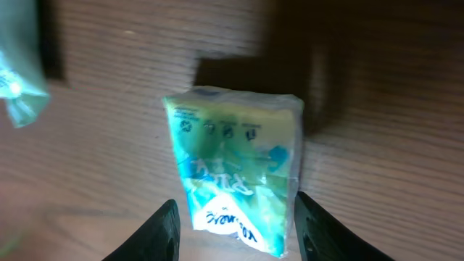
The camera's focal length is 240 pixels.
The axial distance from the jaws to the teal packet seen at column 23, row 83 is 34 mm.
Before approaching the teal packet seen at column 23, row 83, the arm must first move 95 mm to the left and 46 mm up.
